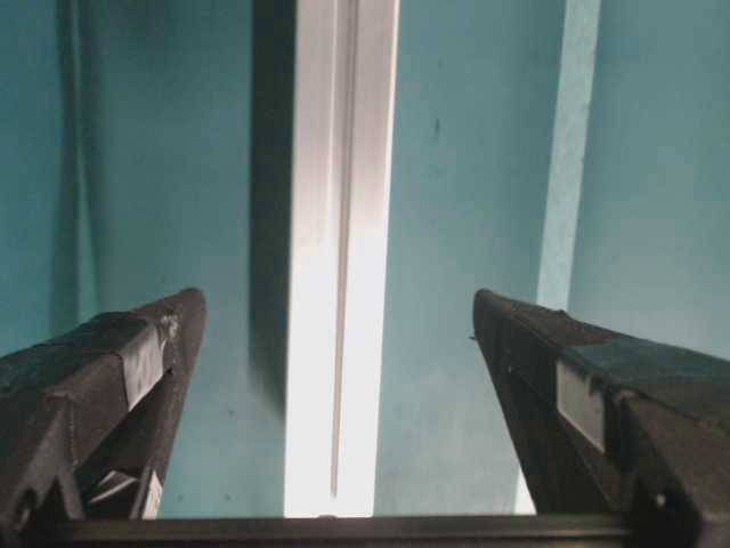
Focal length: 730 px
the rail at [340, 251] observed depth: 0.22 metres
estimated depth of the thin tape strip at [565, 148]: 0.26 metres
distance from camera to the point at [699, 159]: 0.26 metres
